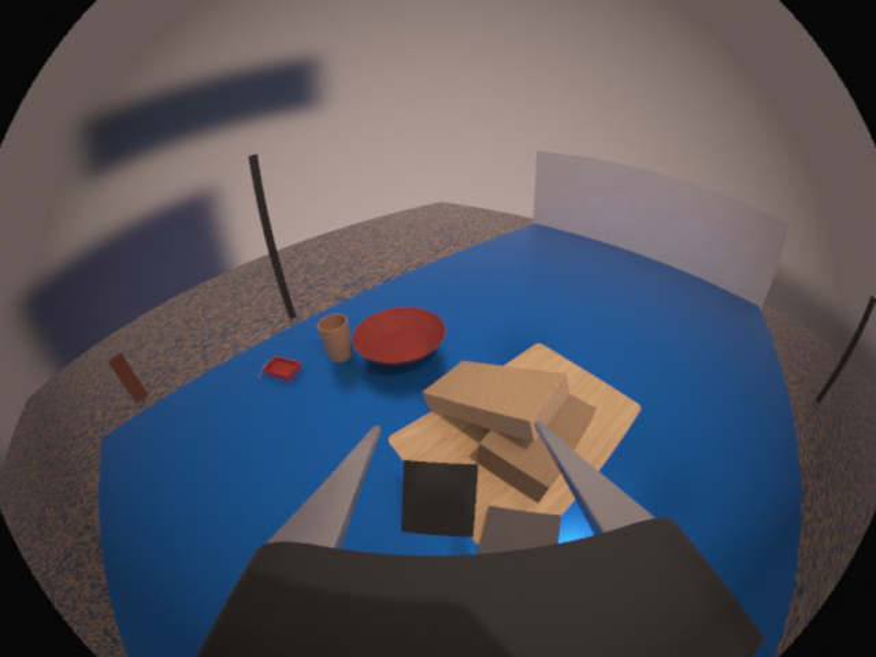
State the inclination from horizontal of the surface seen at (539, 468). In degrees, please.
0
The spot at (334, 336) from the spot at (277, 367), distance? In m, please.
0.148
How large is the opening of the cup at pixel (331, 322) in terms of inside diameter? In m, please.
0.050
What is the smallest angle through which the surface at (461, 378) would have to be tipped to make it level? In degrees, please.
24
